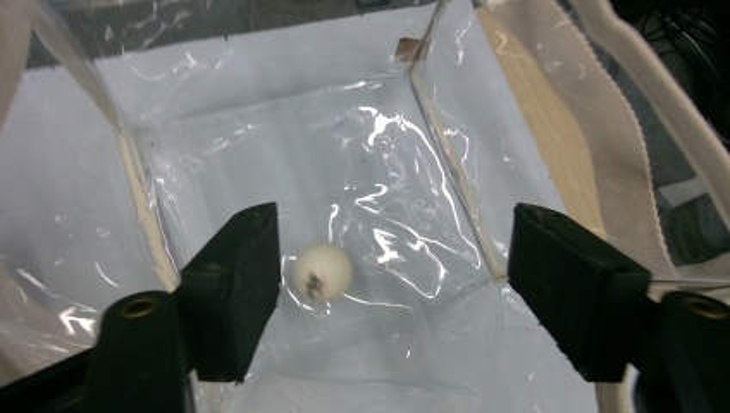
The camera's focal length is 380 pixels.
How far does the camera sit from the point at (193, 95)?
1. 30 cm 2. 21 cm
1.
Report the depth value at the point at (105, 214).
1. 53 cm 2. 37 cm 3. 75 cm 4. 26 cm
4.
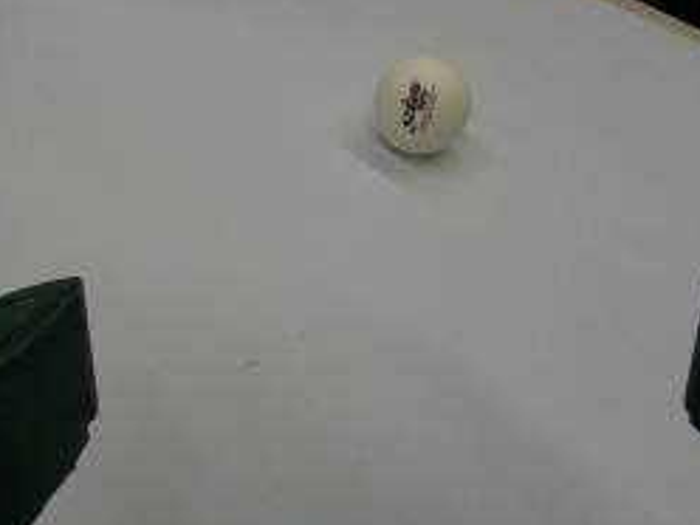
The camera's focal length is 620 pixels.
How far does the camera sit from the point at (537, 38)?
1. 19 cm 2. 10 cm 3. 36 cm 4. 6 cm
3.
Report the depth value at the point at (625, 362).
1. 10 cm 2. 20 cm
2.
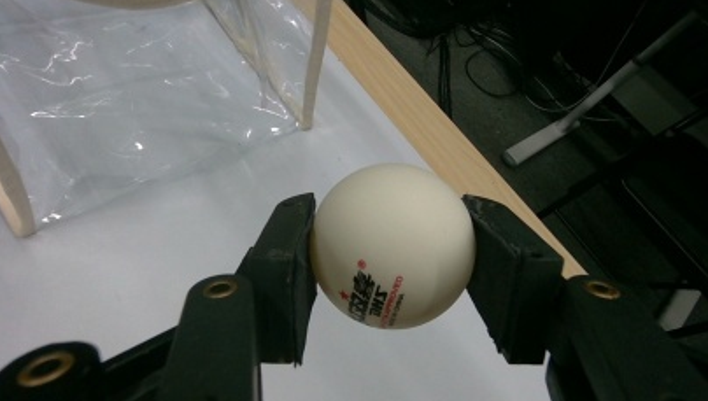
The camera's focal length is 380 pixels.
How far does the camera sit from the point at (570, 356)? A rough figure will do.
6 cm
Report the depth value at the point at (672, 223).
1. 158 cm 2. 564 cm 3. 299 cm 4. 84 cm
4.
